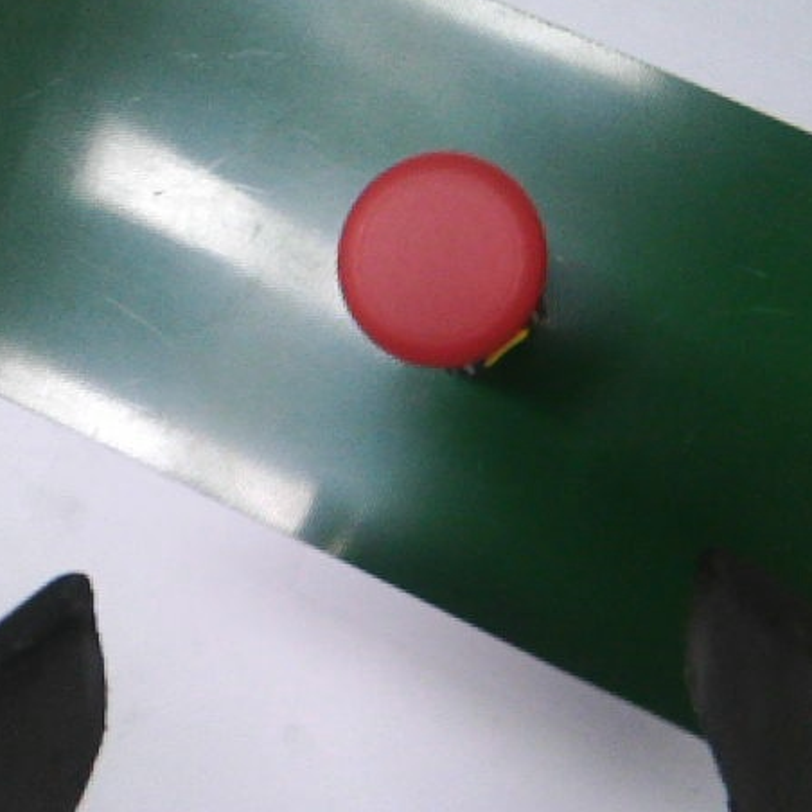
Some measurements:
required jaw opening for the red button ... 30 millimetres.
